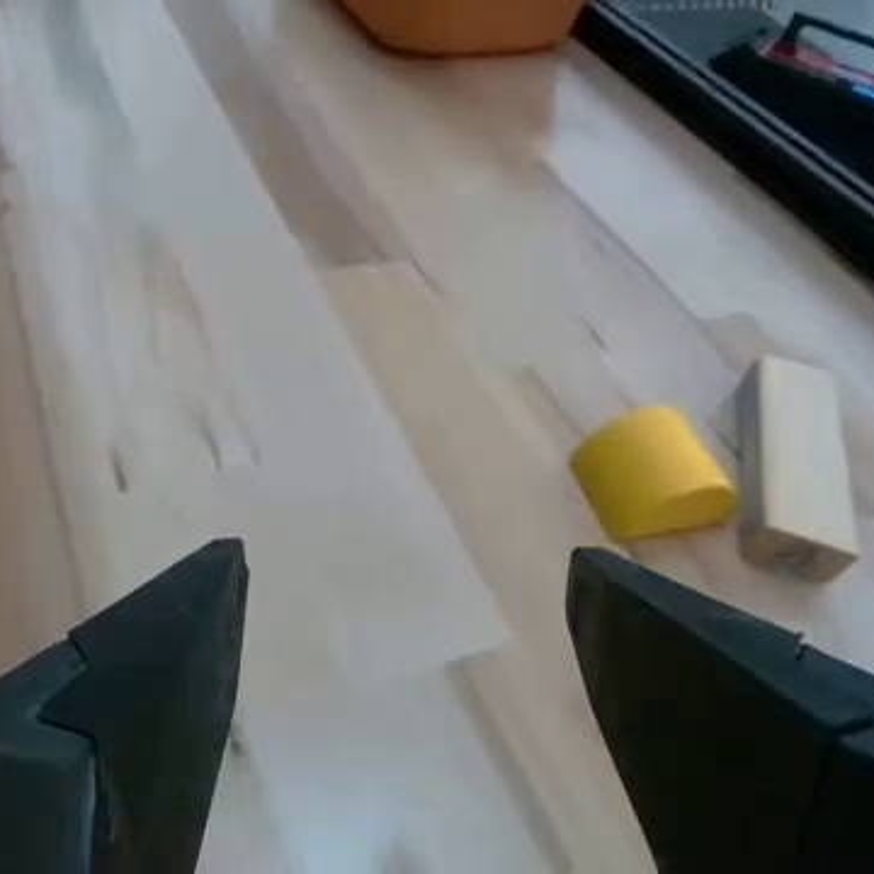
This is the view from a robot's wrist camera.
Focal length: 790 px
Q1. which way does the tan block at [790, 462] need to move to get to the yellow block at [656, 469]? left or right?
A1. left

Q2. Estimate the width of the yellow block at [656, 469]: is it below 2.2 cm? Yes or no?
A2. no

